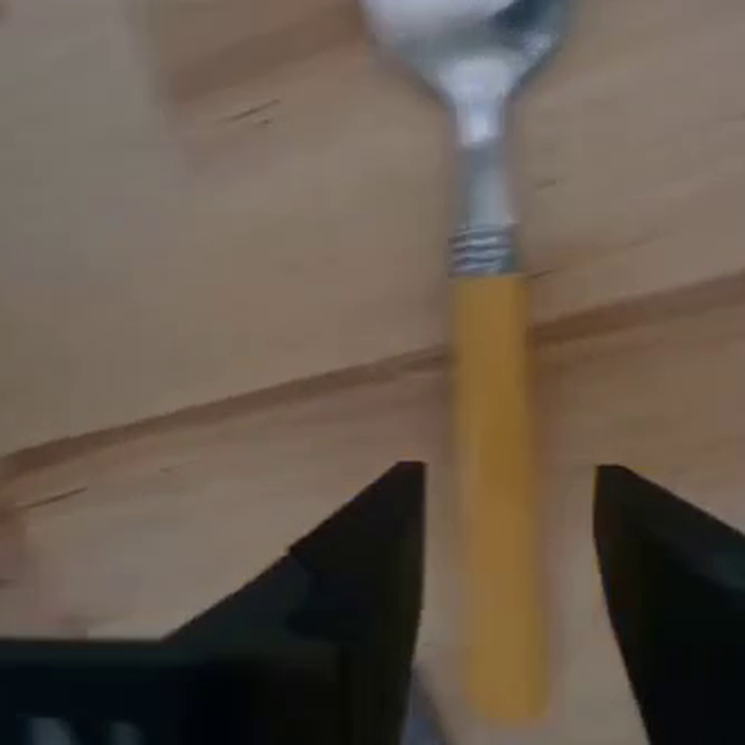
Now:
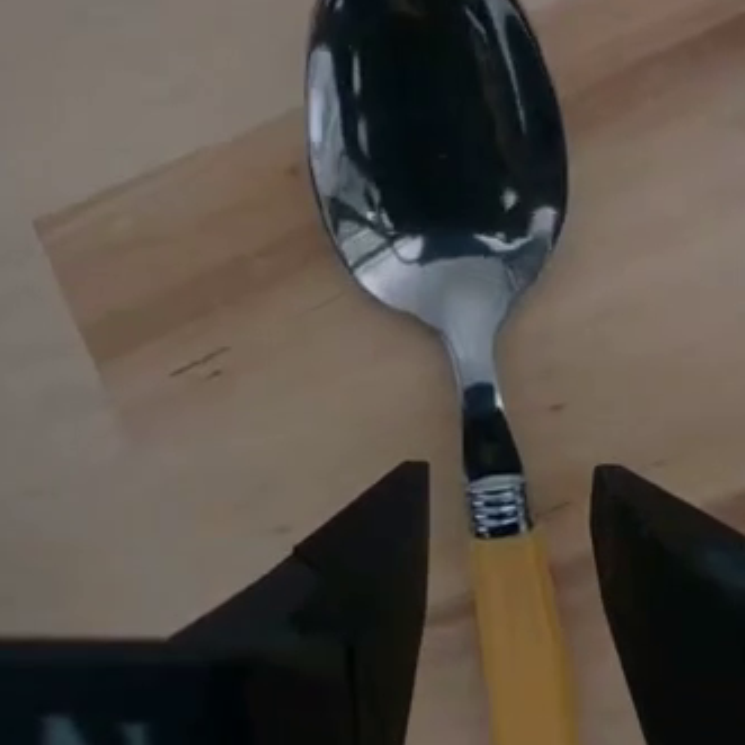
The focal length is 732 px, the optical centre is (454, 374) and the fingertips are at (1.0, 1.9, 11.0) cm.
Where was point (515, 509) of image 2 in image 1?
[498, 253]
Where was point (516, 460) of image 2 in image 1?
[508, 218]
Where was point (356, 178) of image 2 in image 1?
out of view
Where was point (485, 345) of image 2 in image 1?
[491, 121]
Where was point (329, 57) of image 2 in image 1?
out of view
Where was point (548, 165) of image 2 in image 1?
out of view
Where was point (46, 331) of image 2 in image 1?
[128, 78]
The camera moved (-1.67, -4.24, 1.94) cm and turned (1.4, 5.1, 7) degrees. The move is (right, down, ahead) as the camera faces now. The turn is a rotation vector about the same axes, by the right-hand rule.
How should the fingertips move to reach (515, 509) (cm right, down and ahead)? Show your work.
In image 1: (498, 253)
Lens distortion: small
Without the rotation = (498, 253) rotated by (-1.4, -5.1, -7) degrees = (419, 271)
Shift in y = 271 - 509 = -238 px
Pixels from centre = 271 - 374 = -103 px
Depth = (focal length * move down - pixels from centre * move ahead) / shift = (732 * (-4.24) - (-103) * 1.94) / (-238) = (-3103.68 - (-199.82)) / (-238) = -2903.86 / (-238) = 12.2 cm
Right of the camera = (x - centre x) * depth / focal length = (515 - 454) * 12.2 / 732 = 1.0 cm
Down from the camera = (y - centre y) * depth / focal length = (509 - 374) * 12.2 / 732 = 2.2 cm
Offset = (right, down, depth) - fingertips = (1.0, 2.2, 12.2) - (1.0, 1.9, 11.0) = (0.0, 0.3, 1.2) cm
Between the fingers? maybe
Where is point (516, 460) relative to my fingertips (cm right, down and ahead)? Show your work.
In image 1: (508, 218)
Lens distortion: small
Without the rotation = (508, 218) rotated by (-1.4, -5.1, -7) degrees = (425, 235)
Shift in y = 235 - 460 = -225 px
Pixels from centre = 235 - 374 = -139 px
Depth = (focal length * move down - pixels from centre * move ahead) / shift = (732 * (-4.24) - (-139) * 1.94) / (-225) = (-3103.68 - (-269.66)) / (-225) = -2834.02 / (-225) = 12.6 cm
Right of the camera = (x - centre x) * depth / focal length = (516 - 454) * 12.6 / 732 = 1.1 cm
Down from the camera = (y - centre y) * depth / focal length = (460 - 374) * 12.6 / 732 = 1.5 cm
Offset = (right, down, depth) - fingertips = (1.1, 1.5, 12.6) - (1.0, 1.9, 11.0) = (0.1, -0.4, 1.6) cm
Between the fingers? no
